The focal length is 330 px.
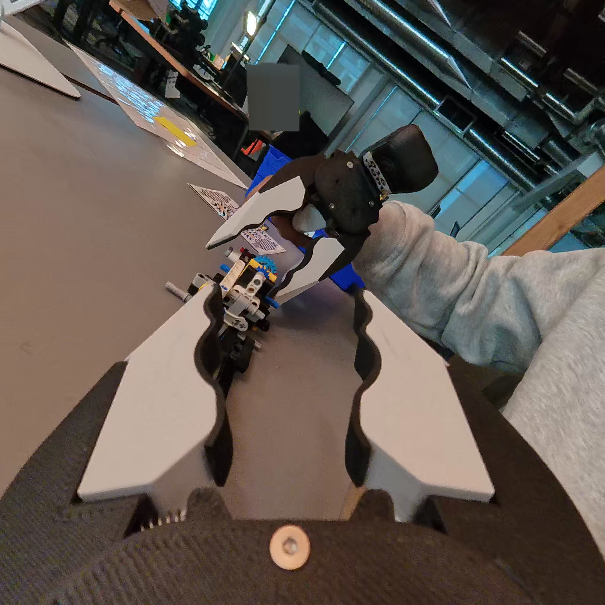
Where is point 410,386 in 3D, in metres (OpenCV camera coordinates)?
(0.027, 0.022, 0.084)

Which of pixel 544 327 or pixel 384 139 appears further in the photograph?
pixel 544 327

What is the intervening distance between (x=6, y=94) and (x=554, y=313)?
580mm

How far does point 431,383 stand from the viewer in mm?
85

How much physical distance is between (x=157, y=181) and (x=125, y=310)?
25.9 cm

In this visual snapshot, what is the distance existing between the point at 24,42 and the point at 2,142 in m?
0.316

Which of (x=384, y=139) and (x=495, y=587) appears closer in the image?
(x=495, y=587)

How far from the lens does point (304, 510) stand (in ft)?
0.595

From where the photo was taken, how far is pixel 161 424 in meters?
0.072

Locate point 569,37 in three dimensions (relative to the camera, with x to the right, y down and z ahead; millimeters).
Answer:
(2562, -2536, 3427)

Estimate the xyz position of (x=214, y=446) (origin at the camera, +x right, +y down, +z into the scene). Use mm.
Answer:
(-19, 30, 68)

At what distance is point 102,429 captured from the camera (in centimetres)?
7.0

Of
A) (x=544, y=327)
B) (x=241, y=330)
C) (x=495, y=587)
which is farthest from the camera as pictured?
(x=544, y=327)

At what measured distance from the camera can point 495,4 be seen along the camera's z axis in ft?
12.525

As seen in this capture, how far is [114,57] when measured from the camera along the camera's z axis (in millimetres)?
4424

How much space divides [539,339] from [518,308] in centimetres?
4.1

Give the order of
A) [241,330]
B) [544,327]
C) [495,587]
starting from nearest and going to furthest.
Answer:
[495,587] → [241,330] → [544,327]

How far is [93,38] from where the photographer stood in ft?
14.007

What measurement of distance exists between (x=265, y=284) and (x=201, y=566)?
221 millimetres

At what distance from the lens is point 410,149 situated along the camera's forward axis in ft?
0.790

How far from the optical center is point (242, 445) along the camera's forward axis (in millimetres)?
187

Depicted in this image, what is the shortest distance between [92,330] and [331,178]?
0.749 ft

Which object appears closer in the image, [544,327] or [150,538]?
[150,538]
